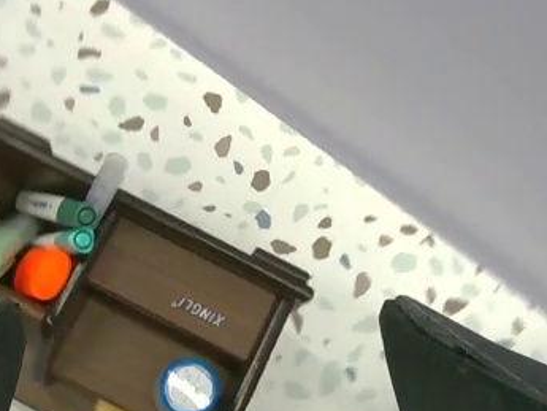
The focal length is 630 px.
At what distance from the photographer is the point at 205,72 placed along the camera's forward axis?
52.0cm

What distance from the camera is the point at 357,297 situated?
1.572ft

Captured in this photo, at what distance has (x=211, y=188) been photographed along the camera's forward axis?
1.588 ft

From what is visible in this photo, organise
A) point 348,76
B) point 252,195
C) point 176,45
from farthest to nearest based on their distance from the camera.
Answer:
point 176,45, point 252,195, point 348,76

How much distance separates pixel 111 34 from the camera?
1.682 ft

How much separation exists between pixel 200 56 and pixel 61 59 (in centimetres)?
11.4

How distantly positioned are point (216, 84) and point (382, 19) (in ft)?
0.55

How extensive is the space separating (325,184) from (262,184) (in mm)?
52

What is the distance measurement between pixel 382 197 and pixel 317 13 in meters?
0.16

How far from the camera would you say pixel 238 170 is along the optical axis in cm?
49.5

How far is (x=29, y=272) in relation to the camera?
0.965ft

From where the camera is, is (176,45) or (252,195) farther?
(176,45)

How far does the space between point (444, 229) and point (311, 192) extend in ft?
0.37

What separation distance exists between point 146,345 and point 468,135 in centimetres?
25.0

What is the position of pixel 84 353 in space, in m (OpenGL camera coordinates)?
(-0.105, -0.082, -0.335)

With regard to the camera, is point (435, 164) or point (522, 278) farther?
point (522, 278)

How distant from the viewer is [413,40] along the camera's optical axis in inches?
15.60

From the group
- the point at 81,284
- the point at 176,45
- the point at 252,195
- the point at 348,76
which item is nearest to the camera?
the point at 81,284

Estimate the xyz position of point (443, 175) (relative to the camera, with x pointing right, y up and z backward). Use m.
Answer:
(0.123, 0.022, -0.474)

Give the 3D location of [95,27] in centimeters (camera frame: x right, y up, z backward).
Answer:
(-14.8, 14.8, -51.2)

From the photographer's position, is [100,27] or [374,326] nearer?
[374,326]

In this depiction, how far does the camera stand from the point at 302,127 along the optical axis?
1.722 ft

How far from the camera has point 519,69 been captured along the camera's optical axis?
0.37 meters
